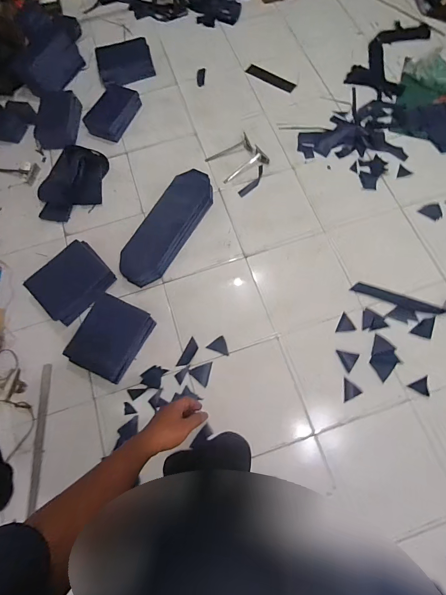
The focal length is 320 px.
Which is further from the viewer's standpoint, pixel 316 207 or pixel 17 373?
pixel 316 207

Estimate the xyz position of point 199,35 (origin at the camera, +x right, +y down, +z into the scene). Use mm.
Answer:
(-142, -1576, 1889)

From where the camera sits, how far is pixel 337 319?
4.554 ft

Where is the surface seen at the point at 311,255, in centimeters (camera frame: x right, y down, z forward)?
(40.9, -19.3, 148.1)

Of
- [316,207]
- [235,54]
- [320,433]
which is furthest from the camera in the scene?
[235,54]

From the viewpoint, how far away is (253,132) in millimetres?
1683

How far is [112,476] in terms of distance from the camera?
1.449 feet

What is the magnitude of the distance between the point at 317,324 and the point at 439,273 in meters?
0.58

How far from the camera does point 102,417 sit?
132.0cm

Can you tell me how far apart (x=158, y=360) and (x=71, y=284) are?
0.51 m

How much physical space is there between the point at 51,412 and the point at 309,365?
1071mm

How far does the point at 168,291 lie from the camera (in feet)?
4.73

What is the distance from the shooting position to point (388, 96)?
1669mm

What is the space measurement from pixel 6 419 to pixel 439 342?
1796 millimetres

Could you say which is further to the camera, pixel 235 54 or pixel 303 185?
pixel 235 54

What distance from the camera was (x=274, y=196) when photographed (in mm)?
1609

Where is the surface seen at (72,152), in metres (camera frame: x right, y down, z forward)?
(-0.774, -0.751, 1.645)

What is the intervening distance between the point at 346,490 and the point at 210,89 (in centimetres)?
205.0

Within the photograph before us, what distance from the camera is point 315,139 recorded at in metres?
1.67

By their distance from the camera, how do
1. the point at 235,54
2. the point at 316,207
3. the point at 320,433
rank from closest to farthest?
the point at 320,433 < the point at 316,207 < the point at 235,54

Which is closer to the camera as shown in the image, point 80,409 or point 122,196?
point 80,409

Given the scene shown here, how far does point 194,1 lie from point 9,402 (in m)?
2.48

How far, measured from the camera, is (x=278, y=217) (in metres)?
1.59
